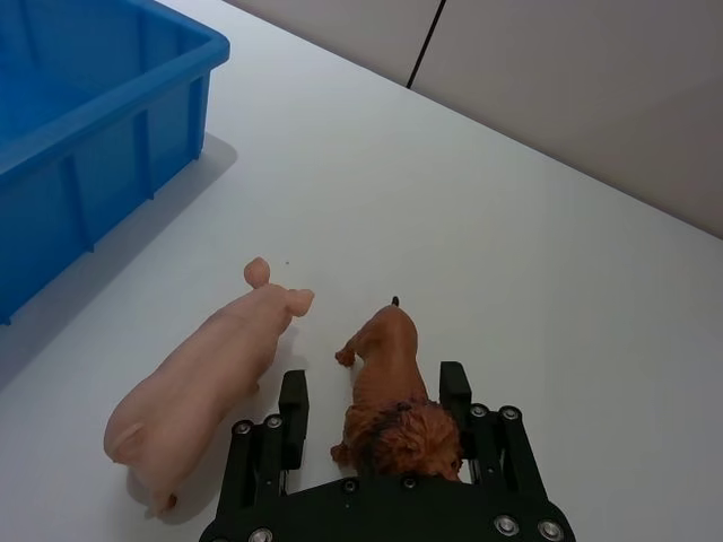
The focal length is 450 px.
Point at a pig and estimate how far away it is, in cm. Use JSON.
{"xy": [162, 428], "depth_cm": 13.4}
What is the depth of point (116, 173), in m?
0.204
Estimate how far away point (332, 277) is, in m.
0.248
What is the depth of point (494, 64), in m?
0.424
